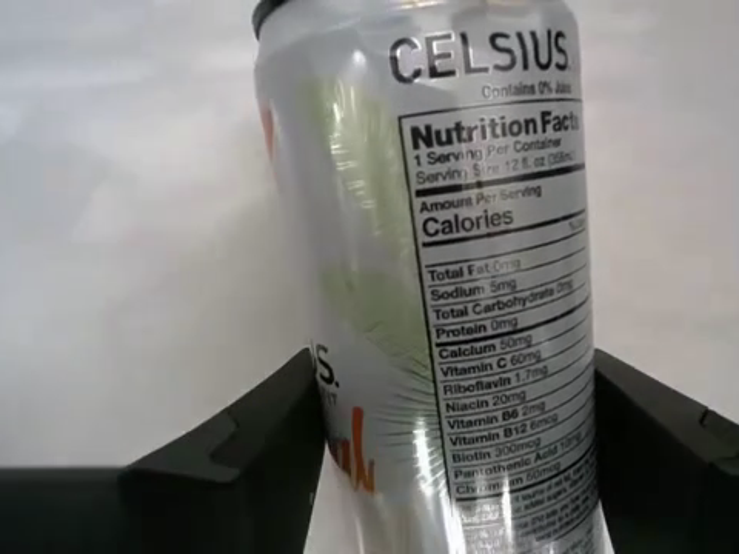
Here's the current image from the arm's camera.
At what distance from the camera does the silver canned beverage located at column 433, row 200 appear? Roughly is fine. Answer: Around 6 centimeters.
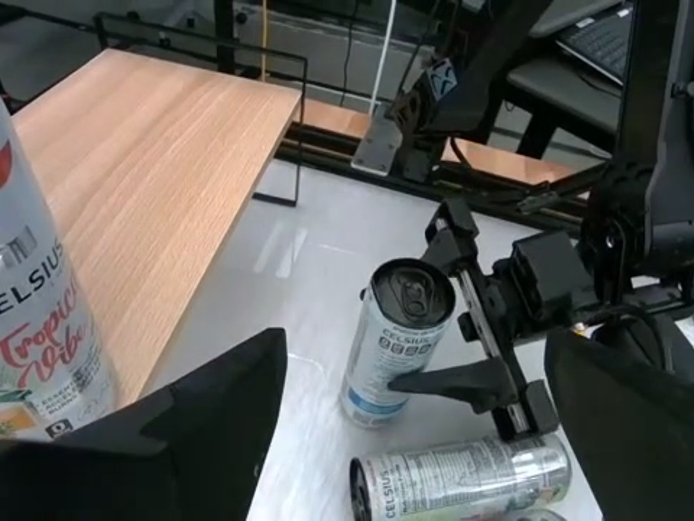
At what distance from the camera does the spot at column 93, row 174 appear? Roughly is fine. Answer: Around 34 centimeters.
